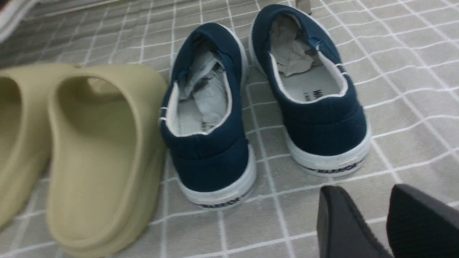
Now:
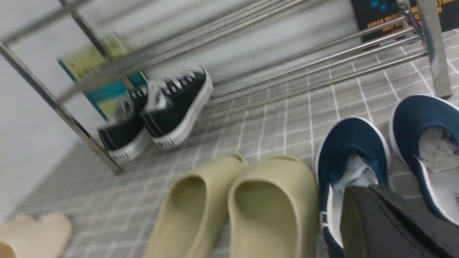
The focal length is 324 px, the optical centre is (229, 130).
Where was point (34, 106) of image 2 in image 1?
out of view
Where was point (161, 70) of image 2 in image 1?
out of view
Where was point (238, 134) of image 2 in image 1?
[87, 48]
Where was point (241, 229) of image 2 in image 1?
[70, 144]
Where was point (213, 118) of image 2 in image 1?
[58, 29]
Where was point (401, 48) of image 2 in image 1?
out of view
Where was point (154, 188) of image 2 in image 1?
out of view
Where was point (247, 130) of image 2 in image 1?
[98, 44]
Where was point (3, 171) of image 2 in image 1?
out of view
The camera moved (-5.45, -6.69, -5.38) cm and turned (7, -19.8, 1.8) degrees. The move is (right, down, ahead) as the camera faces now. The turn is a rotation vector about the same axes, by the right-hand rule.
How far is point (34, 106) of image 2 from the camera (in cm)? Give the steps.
Same point in image 1: out of view, so can't triangulate
Depth ≈ 92.7 cm
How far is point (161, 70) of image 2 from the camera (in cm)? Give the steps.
Same point in image 1: out of view, so can't triangulate
Depth ≈ 87.7 cm
